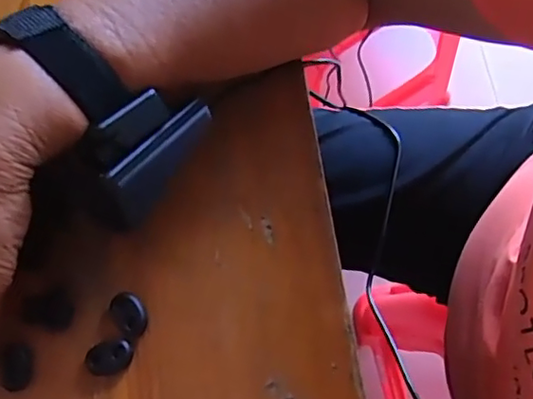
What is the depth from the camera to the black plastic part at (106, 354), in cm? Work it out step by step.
Edge pixels: (85, 357), (133, 356)
Real span across the line of sight: about 2.3 cm
Span in the image = sqrt((133 - 85)^2 + (357 - 356)^2) = 48 px
Focal length: about 580 px
Distance from the camera = focal length * real span / span in the image = 580 * 2.3 / 48 = 27.8 cm
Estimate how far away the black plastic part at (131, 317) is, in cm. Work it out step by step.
Edge pixels: (115, 295), (142, 334)
Real span across the line of sight: about 2.3 cm
Span in the image = sqrt((142 - 115)^2 + (334 - 295)^2) = 47 px
Distance from the camera = focal length * real span / span in the image = 580 * 2.3 / 47 = 28.4 cm
